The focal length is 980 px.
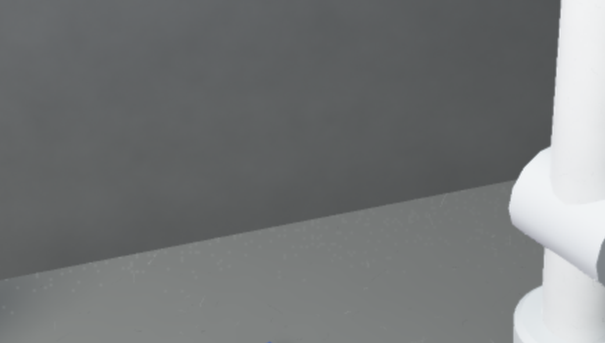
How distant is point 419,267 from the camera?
0.688 metres

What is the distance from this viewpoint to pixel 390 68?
81.7 centimetres

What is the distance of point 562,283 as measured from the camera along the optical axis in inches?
21.77

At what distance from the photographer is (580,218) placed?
0.516 m

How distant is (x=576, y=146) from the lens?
501mm

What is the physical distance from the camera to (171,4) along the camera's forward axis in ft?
2.439

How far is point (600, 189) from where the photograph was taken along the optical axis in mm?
509

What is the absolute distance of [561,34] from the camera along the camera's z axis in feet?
1.589
